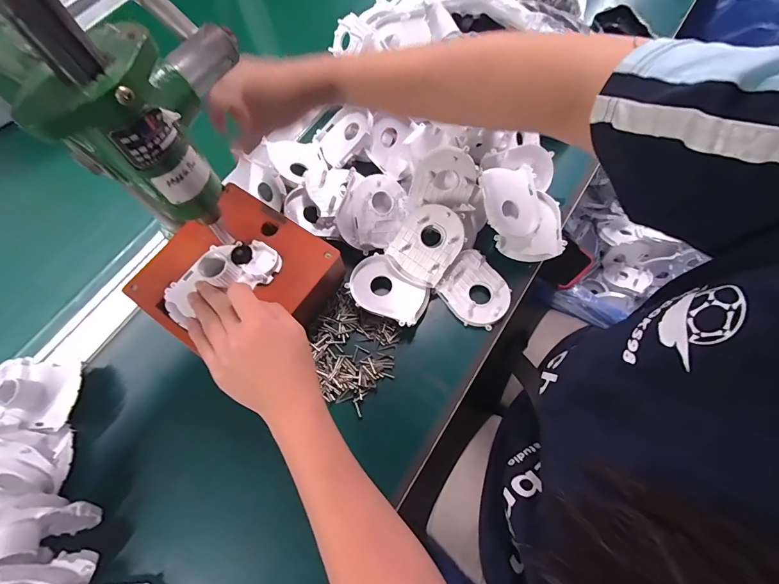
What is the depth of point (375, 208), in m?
0.41
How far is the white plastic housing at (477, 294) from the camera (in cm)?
40.9
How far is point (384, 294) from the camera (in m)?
0.39
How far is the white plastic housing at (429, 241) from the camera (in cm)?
38.8
